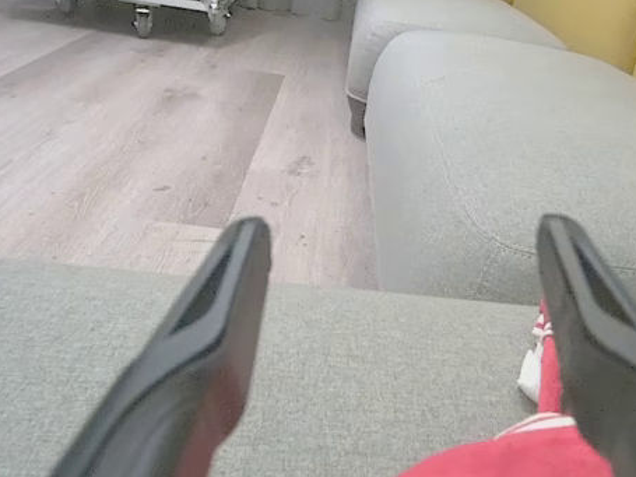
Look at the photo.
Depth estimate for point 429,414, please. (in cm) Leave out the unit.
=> 30.6
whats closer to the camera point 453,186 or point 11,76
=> point 453,186
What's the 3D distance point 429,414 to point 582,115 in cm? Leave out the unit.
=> 70.1
